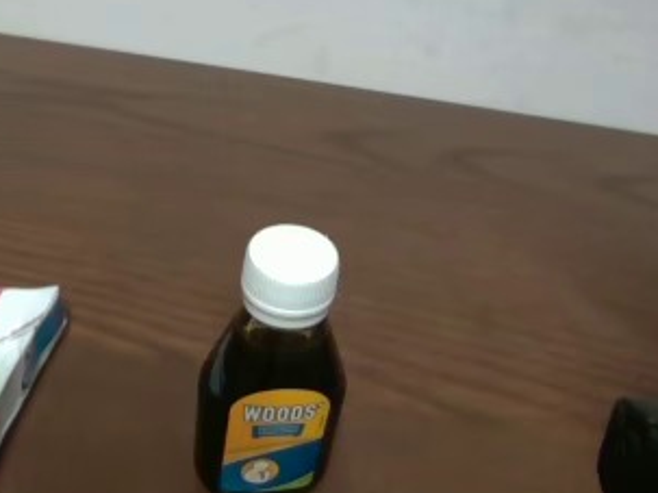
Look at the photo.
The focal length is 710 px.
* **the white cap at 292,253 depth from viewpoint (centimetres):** 22
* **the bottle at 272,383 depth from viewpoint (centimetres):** 23
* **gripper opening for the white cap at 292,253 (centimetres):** 3
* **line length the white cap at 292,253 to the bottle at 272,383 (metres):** 0.05
